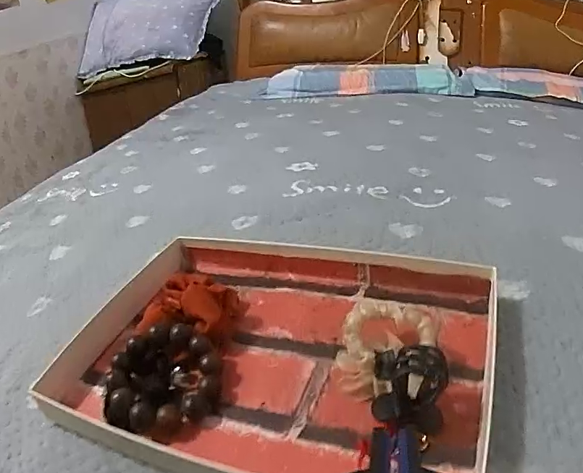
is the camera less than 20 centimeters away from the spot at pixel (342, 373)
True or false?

false

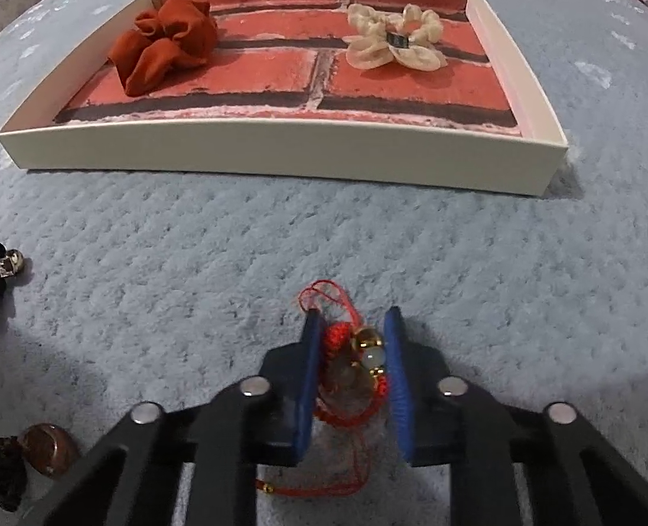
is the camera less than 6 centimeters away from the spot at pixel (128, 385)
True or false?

false

